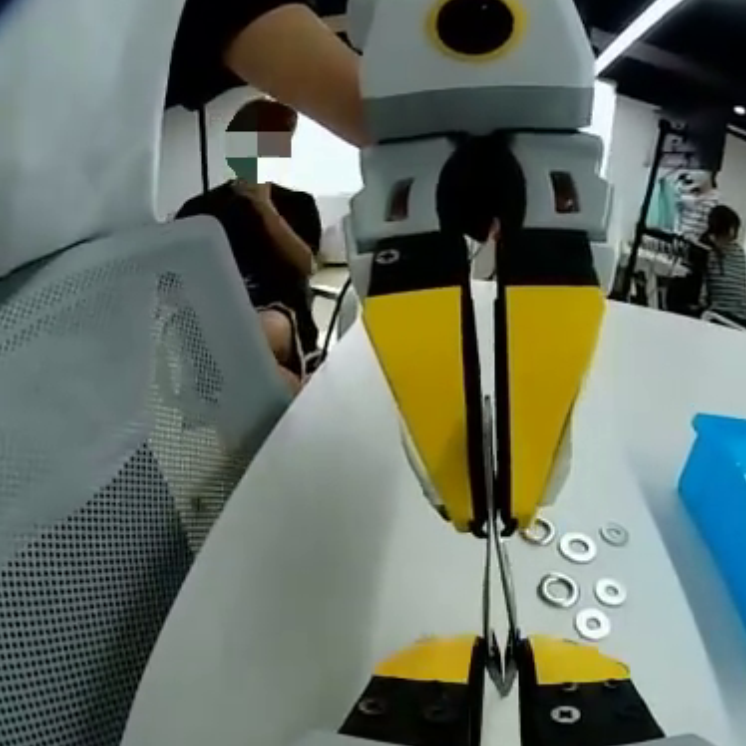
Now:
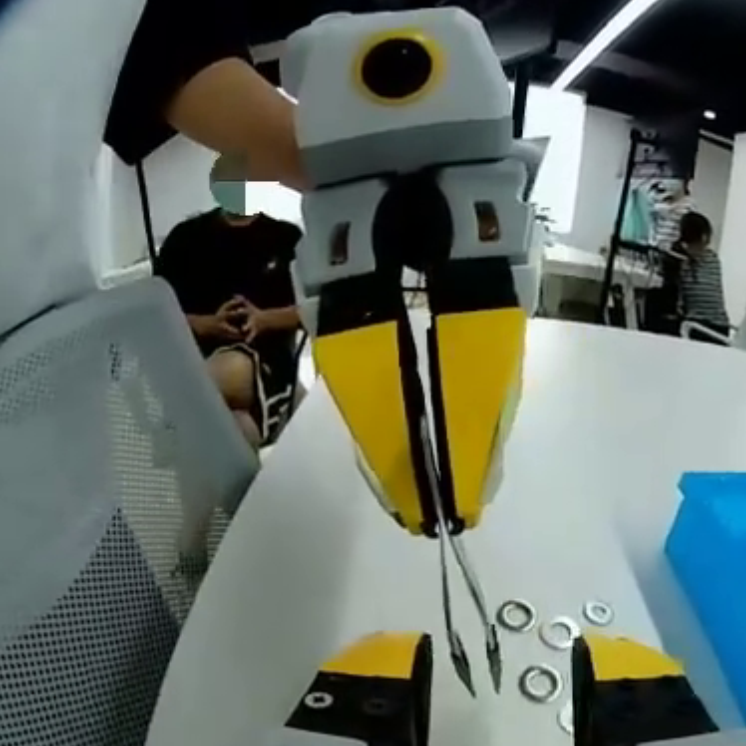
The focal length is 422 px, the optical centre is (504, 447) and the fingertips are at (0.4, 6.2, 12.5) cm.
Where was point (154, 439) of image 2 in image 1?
[192, 372]
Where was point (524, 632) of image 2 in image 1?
[544, 545]
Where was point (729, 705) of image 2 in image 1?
[739, 631]
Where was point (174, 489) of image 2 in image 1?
[207, 421]
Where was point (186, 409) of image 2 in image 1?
[228, 347]
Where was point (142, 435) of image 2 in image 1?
[180, 366]
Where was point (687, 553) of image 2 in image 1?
[699, 493]
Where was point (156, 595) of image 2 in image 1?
[174, 519]
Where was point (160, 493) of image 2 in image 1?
[192, 424]
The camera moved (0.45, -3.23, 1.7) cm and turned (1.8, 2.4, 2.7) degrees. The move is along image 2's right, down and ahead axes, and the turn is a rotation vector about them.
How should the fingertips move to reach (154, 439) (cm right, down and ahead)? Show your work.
Match in image 1: (192, 372)
Lens distortion: too large to triangulate
Estimated depth ≈ 20.0 cm
Right of the camera ≈ -22.3 cm
Down from the camera ≈ -0.5 cm
From the fingertips = (right, down, depth) − fingertips = (-22.3, -0.5, 20.0) − (0.4, 6.2, 12.5) = (-22.7, -6.7, 7.5) cm
Is that point where the fingertips would close? no
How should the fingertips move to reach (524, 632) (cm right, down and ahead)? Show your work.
Match in image 1: (544, 545)
Lens distortion: too large to triangulate
Estimated depth ≈ 18.9 cm
Right of the camera ≈ 1.0 cm
Down from the camera ≈ 8.9 cm
From the fingertips = (right, down, depth) − fingertips = (1.0, 8.9, 18.9) − (0.4, 6.2, 12.5) = (0.6, 2.7, 6.4) cm
Is that point where the fingertips would close? no
